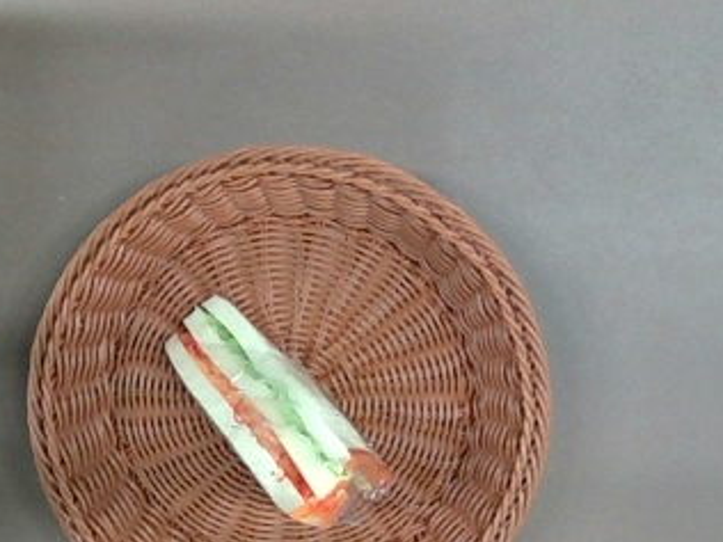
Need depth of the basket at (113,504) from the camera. about 51 centimeters
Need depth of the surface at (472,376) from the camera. about 53 centimeters
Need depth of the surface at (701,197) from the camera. about 55 centimeters
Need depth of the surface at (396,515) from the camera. about 53 centimeters
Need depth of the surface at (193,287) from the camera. about 52 centimeters
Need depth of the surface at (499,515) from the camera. about 49 centimeters
